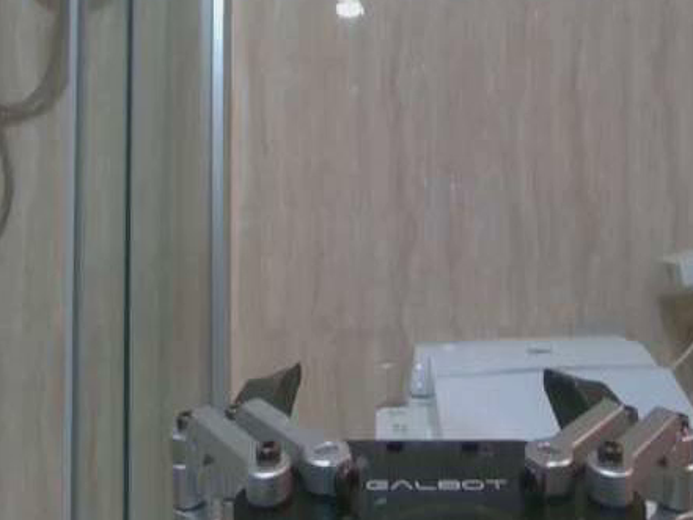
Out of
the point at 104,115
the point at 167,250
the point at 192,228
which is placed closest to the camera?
the point at 104,115

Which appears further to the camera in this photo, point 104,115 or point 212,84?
point 212,84

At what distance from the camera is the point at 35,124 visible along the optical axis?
1082 millimetres

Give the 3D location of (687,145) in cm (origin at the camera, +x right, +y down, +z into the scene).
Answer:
(75.3, -18.9, 104.2)

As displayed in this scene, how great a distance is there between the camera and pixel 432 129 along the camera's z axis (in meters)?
1.064

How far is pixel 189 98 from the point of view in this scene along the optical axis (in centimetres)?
102.0

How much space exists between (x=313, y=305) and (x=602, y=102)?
2.306 feet

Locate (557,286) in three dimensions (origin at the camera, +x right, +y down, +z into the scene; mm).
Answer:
(454, 44, 1062)

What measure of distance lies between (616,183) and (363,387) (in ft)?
2.091

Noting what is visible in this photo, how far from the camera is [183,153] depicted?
100.9 centimetres

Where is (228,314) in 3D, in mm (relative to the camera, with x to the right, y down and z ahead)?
(-234, 82, 1083)

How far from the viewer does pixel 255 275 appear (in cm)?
108.7

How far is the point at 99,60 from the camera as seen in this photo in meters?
0.774

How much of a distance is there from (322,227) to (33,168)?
0.573m

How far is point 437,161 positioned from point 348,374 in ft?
1.259

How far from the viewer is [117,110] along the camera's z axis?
77.3 centimetres

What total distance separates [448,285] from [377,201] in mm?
199

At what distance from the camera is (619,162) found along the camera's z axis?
105.0 cm

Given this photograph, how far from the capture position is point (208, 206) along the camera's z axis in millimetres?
1057

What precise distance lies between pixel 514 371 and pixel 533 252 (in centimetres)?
34.8

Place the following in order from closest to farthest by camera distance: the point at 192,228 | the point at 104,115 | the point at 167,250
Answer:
the point at 104,115
the point at 167,250
the point at 192,228

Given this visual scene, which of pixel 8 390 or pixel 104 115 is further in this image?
pixel 8 390
